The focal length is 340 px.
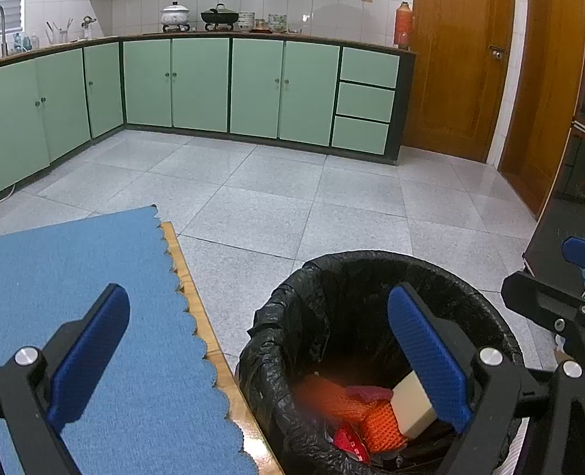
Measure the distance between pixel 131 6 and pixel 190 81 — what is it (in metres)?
1.270

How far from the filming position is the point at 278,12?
2190mm

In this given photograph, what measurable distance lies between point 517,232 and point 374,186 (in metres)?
0.927

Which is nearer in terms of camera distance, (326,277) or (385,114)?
(326,277)

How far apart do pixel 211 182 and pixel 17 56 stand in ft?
4.511

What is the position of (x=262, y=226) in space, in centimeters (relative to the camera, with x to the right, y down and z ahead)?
(-13.1, -4.6, 145.2)

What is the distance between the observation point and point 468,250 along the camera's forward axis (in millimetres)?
1440

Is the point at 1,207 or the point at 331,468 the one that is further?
the point at 1,207

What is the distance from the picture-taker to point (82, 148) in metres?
1.995

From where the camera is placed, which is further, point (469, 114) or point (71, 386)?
point (469, 114)

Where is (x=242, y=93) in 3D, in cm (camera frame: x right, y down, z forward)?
(-32.8, -97.1, 209.5)

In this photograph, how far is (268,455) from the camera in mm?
260

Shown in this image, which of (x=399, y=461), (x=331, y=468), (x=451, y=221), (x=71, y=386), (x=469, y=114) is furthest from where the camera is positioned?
(x=469, y=114)

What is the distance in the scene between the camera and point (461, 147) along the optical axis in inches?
99.63

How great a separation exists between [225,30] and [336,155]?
4.054 ft

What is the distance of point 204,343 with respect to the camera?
339 mm

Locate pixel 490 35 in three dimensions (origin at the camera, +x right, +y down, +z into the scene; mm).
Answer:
(1655, -1539, 1963)

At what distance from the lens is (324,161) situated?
2.132 metres

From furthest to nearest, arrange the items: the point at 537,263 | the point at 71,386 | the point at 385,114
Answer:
the point at 385,114, the point at 537,263, the point at 71,386

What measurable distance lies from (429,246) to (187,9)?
238.0 centimetres

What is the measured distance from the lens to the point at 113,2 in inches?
88.27

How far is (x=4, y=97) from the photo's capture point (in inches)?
45.65

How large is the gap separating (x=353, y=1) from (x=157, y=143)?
1850mm
